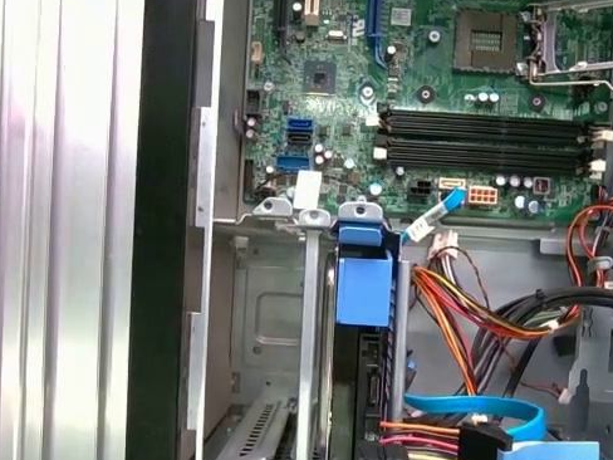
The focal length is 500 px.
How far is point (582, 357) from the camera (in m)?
0.29
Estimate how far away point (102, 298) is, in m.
0.35
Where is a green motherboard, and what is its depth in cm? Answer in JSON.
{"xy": [445, 15], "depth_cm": 33.0}
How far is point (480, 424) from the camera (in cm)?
16.3
